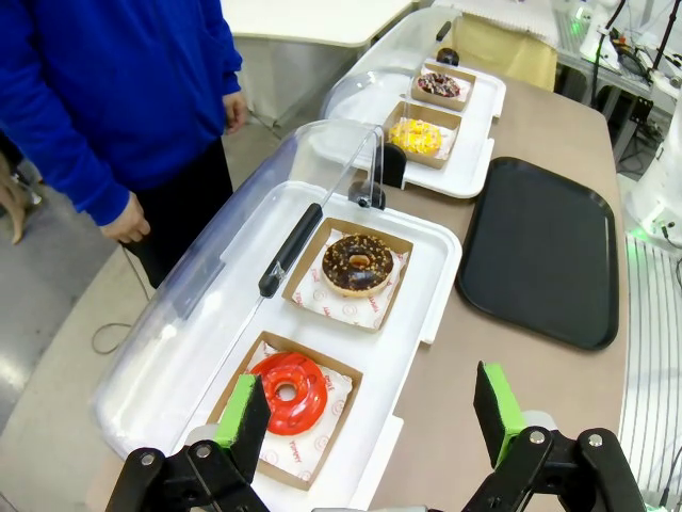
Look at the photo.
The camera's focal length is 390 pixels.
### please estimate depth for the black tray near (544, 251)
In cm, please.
55.2 cm

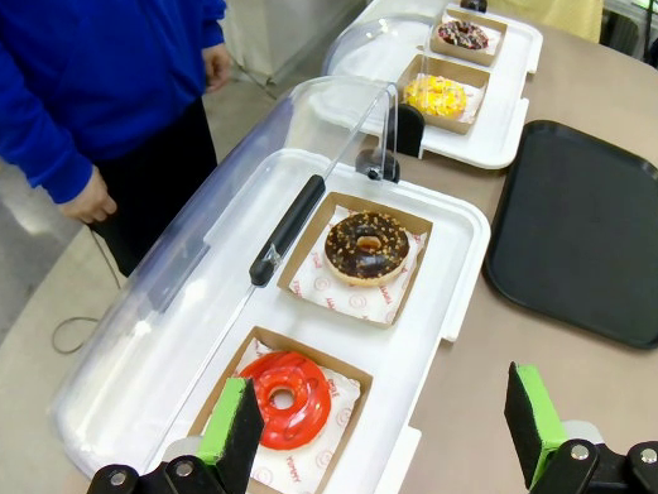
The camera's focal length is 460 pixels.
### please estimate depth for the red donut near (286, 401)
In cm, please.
41.4 cm

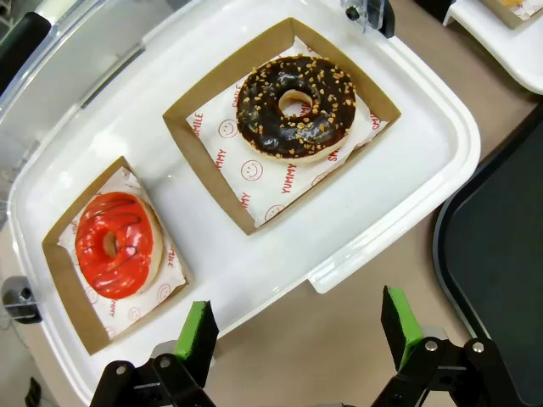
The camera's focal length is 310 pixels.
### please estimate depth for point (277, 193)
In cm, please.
24.1 cm

